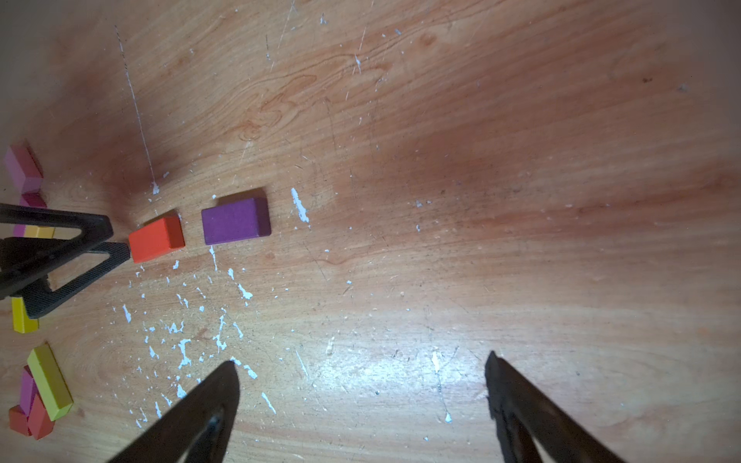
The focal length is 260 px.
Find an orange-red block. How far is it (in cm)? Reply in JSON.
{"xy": [155, 240], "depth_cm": 24.9}
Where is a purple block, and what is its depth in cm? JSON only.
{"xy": [237, 220], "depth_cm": 20.6}
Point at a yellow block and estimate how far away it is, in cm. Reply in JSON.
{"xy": [63, 406], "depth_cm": 33.4}
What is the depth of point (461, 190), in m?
0.158
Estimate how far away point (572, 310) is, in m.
0.139
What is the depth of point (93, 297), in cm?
31.6
